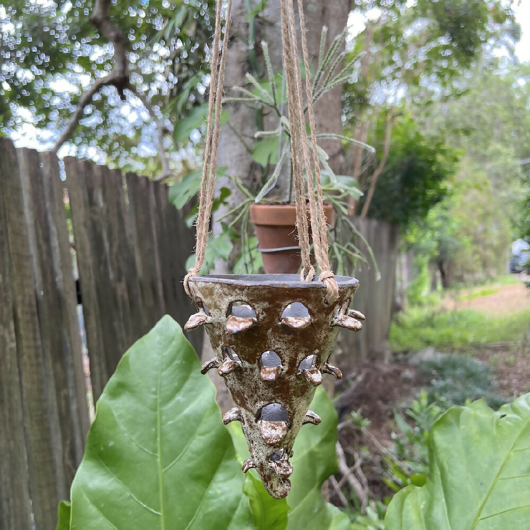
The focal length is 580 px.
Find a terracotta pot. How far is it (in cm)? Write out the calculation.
Position in the image: (280, 236)
Opposite edges: (277, 204), (282, 272)
Size in pixels = √((282 − 277)² + (272 − 204)²) = 68 px
Real size ≈ 10.0 cm
Distance = focal length × real size ÷ size in pixels = 580 × 10.0 ÷ 68 = 85.3 cm
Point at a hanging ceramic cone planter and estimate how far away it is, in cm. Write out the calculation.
Position in the image: (271, 356)
Opposite edges: (269, 275), (275, 496)
Size in pixels = √((275 − 269)² + (496 − 275)²) = 221 px
Real size ≈ 21.0 cm
Distance = focal length × real size ÷ size in pixels = 580 × 21.0 ÷ 221 = 55.1 cm
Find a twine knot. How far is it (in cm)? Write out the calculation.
Position in the image: (329, 285)
Opposite edges: (325, 270), (333, 301)
Size in pixels = √((333 − 325)² + (301 − 270)²) = 32 px
Real size ≈ 2.9 cm
Distance = focal length × real size ÷ size in pixels = 580 × 2.9 ÷ 32 = 52.6 cm
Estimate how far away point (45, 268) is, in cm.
114.9
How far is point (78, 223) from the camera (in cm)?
125.6
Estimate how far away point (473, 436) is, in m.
0.76
